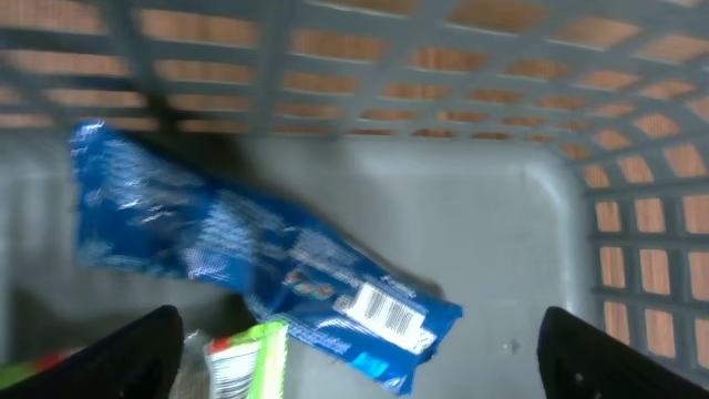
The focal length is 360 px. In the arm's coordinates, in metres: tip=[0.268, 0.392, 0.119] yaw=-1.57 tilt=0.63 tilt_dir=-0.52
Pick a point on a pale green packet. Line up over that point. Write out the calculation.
Pale green packet: pixel (245, 356)
Spot straight below the gripper: (301, 288)
Gap right in the picture ≈ -0.023 m
Gap up in the picture ≈ -0.027 m
Picture right, in the arm's axes = (cos(yaw), sin(yaw)) = (cos(-1.57), sin(-1.57)) = (0.001, -1.000)
Picture up, in the arm's axes = (-sin(yaw), cos(yaw)) = (1.000, 0.001)
Move = gap right * picture right + gap up * picture up = -0.023 * (0.001, -1.000) + (-0.027) * (1.000, 0.001) = (-0.027, 0.023) m
New position = tip + move = (0.268, 0.392) + (-0.027, 0.023) = (0.241, 0.415) m
Distance to move = sqrt((-0.027)^2 + 0.023^2) = 0.035 m
Already lined up (within 0.02 m)? 0.035 >= 0.02, so no
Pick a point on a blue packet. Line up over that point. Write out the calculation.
Blue packet: pixel (178, 223)
Spot straight below the gripper: (301, 288)
Gap right in the picture ≈ -0.051 m
Gap up in the picture ≈ 0.028 m
Picture right, in the arm's axes = (cos(yaw), sin(yaw)) = (cos(-1.57), sin(-1.57)) = (0.001, -1.000)
Picture up, in the arm's axes = (-sin(yaw), cos(yaw)) = (1.000, 0.001)
Move = gap right * picture right + gap up * picture up = -0.051 * (0.001, -1.000) + 0.028 * (1.000, 0.001) = (0.028, 0.051) m
New position = tip + move = (0.268, 0.392) + (0.028, 0.051) = (0.296, 0.443) m
Distance to move = sqrt(0.028^2 + 0.051^2) = 0.058 m
Already lined up (within 0.02 m)? 0.058 >= 0.02, so no
